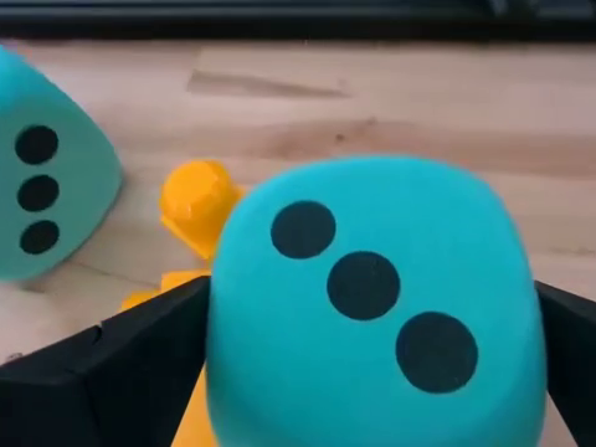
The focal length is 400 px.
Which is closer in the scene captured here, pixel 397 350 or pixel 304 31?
pixel 397 350

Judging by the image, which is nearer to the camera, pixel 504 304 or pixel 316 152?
pixel 504 304

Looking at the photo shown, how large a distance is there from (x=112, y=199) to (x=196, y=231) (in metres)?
0.09

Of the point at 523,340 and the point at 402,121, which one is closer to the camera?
the point at 523,340

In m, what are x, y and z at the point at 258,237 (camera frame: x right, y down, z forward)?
(-0.009, 0.003, 0.097)

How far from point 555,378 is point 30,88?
0.658 ft

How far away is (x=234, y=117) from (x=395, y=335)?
0.622 ft

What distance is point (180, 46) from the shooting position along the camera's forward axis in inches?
11.10

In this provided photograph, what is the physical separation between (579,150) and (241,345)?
0.20 metres

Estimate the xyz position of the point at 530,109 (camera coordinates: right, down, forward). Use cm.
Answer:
(12.7, -6.2, 20.9)

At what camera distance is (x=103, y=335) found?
2.89 inches

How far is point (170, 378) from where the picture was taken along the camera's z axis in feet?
0.28

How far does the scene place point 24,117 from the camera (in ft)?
0.54

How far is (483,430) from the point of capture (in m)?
0.07

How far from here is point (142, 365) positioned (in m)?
0.07

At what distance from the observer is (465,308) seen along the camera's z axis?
83 millimetres

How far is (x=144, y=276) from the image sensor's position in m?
0.20

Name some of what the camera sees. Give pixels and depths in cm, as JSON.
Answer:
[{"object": "cyan die", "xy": [374, 316], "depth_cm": 8.5}]
